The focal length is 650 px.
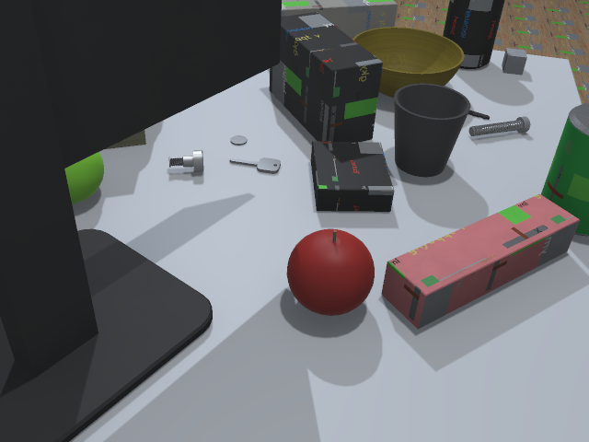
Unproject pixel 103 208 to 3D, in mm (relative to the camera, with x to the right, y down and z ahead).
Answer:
(-185, -12, 630)

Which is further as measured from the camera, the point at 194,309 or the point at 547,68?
the point at 547,68

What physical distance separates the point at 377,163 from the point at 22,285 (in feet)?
1.233

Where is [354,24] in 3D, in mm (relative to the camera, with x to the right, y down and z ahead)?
(83, -272, 897)

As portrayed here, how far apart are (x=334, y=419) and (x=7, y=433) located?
217 mm

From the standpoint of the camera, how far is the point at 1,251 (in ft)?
1.275

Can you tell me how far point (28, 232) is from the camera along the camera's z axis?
399 mm

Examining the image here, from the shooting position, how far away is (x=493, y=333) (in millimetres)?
525

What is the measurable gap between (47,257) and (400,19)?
258.0cm

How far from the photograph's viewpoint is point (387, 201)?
638mm

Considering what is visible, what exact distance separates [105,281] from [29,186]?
168mm

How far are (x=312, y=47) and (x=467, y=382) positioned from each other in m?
0.404

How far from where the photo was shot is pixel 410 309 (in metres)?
0.524

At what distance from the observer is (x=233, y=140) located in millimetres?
736

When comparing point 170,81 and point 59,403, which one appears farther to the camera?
point 170,81

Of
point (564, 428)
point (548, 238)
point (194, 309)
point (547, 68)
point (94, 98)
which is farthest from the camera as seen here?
point (547, 68)

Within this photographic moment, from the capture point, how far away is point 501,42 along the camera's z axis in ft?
8.596

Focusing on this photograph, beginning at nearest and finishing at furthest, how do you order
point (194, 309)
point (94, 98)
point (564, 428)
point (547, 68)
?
point (94, 98) → point (564, 428) → point (194, 309) → point (547, 68)

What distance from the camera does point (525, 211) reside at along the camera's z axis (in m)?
0.592

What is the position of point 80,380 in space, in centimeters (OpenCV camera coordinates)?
(-15.1, 11.3, 45.8)

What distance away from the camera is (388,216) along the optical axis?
64.1cm
